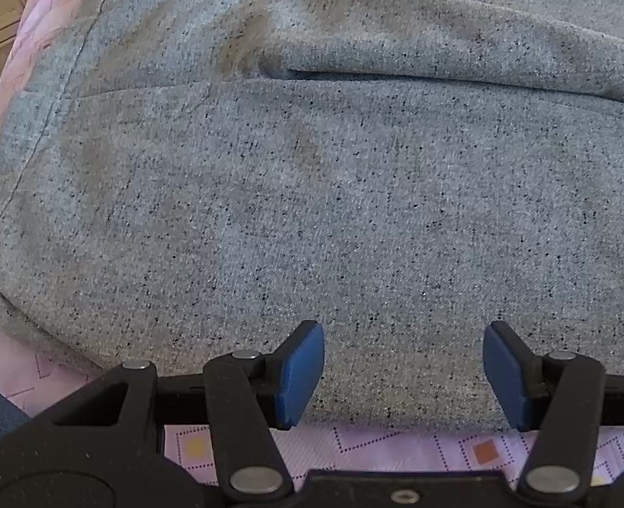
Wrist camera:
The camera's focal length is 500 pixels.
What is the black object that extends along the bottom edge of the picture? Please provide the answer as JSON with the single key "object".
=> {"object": "gripper"}
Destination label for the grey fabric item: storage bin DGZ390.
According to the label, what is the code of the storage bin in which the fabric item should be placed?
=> Storage bin DGZ390
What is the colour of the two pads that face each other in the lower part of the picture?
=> The two pads are blue.
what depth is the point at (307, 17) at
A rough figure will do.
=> around 30 centimetres
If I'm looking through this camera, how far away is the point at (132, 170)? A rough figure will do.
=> around 27 centimetres
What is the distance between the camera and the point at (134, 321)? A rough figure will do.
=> around 24 centimetres
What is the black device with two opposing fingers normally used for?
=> It is normally used for grasping and holding objects.
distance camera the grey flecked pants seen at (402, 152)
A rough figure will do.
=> around 26 centimetres
